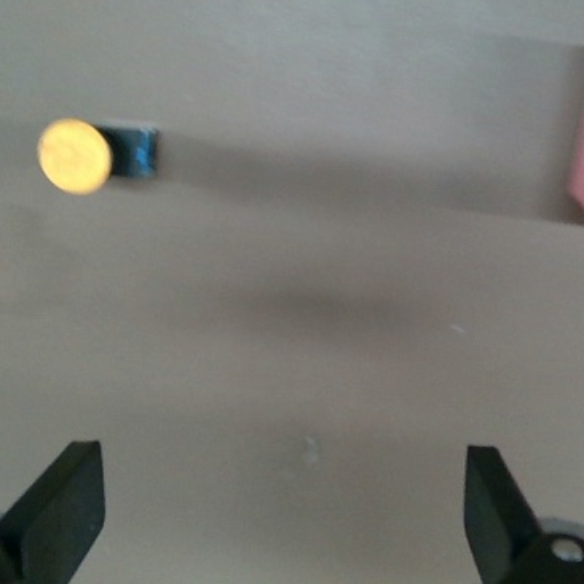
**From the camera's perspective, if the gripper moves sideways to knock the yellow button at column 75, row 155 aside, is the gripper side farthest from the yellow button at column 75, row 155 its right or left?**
right

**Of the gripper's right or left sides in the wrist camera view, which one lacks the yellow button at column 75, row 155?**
right

